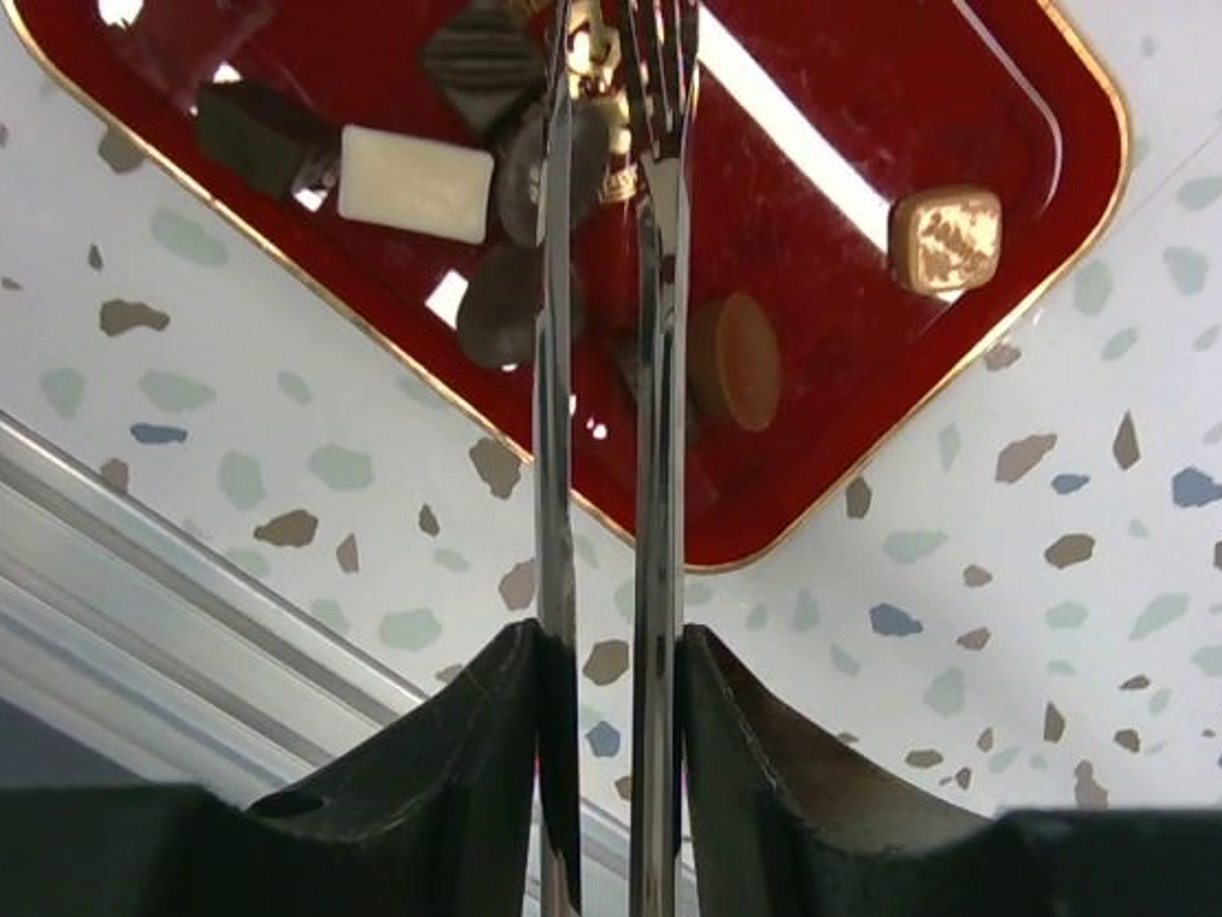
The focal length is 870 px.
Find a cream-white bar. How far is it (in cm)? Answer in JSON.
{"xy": [403, 181], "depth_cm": 20.9}
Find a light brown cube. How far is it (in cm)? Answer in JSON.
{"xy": [943, 231], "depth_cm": 22.6}
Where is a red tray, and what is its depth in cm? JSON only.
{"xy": [860, 104], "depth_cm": 22.2}
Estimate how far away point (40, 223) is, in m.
0.228
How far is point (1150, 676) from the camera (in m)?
0.303
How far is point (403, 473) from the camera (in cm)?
26.2
